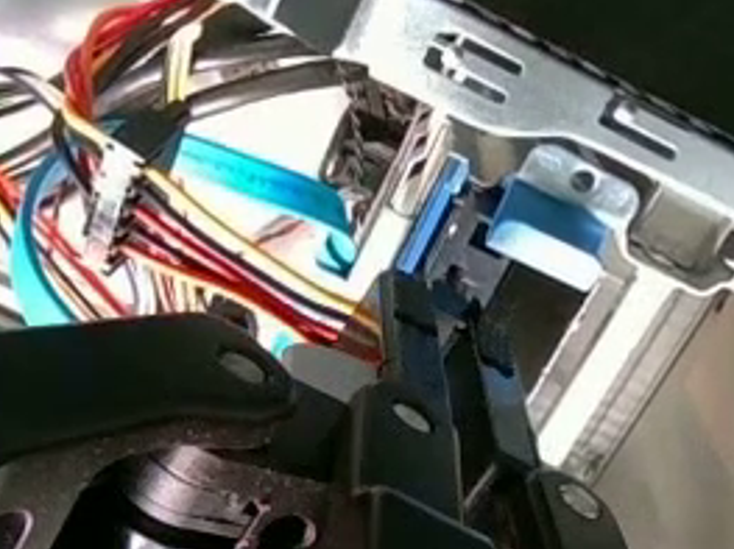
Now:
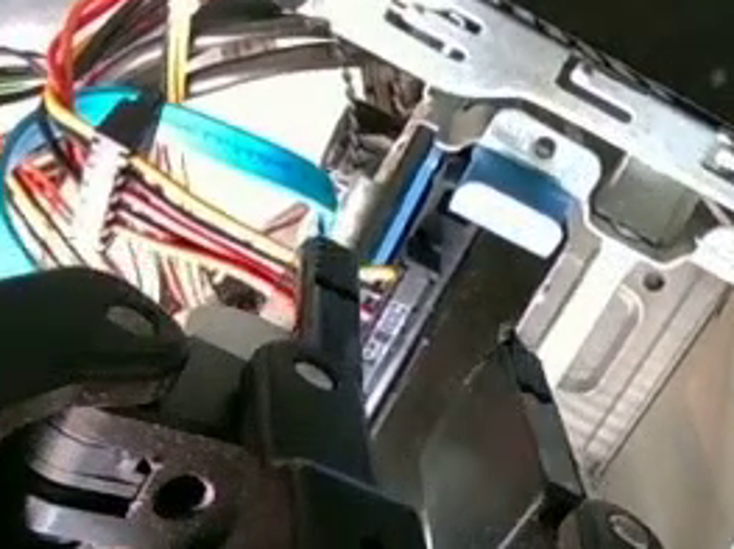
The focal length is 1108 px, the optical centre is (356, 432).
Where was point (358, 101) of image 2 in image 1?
[354, 109]
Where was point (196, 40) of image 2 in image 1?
[197, 64]
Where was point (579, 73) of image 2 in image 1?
[622, 112]
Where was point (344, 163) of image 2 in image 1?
[347, 176]
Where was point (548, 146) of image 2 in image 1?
[585, 179]
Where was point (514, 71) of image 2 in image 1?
[557, 111]
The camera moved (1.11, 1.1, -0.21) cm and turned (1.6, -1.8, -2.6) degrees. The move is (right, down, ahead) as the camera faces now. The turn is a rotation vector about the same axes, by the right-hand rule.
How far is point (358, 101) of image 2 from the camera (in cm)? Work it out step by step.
In image 1: (354, 109)
Lens distortion: small
Without the rotation = (354, 109) rotated by (-1.6, 1.8, 2.6) degrees = (403, 143)
Disparity in x = 403 - 358 = 45 px
Pixels from centre = 403 - 356 = 47 px
Depth = (focal length * move right - pixels from centre * move ahead) / disparity = (1108 * 1.11 - 47 * (-0.21)) / 45 = (1229.88 - (-9.87)) / 45 = 1239.75 / 45 = 27.6 cm
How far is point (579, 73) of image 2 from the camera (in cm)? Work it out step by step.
In image 1: (622, 112)
Lens distortion: small
Without the rotation = (622, 112) rotated by (-1.6, 1.8, 2.6) degrees = (671, 156)
Disparity in x = 671 - 579 = 92 px
Pixels from centre = 671 - 356 = 315 px
Depth = (focal length * move right - pixels from centre * move ahead) / disparity = (1108 * 1.11 - 315 * (-0.21)) / 92 = (1229.88 - (-66.15)) / 92 = 1296.03 / 92 = 14.1 cm
